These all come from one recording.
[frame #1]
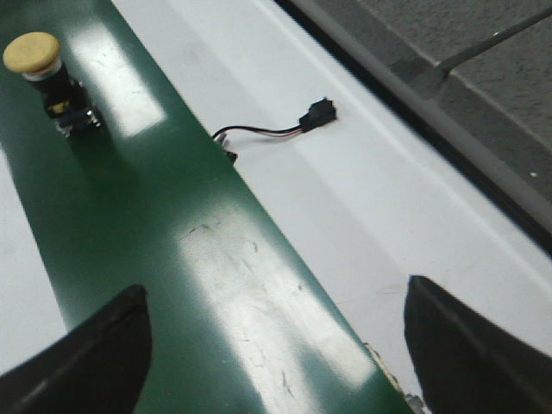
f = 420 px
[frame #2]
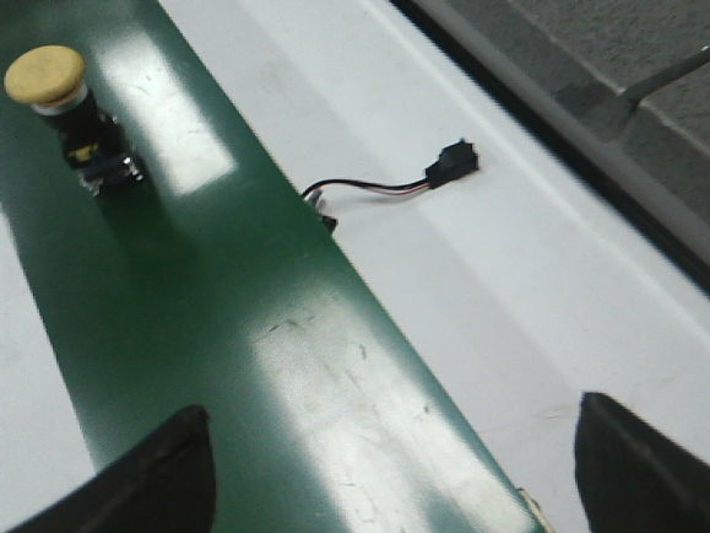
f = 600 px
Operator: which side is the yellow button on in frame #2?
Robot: Left
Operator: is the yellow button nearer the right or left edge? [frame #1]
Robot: Left
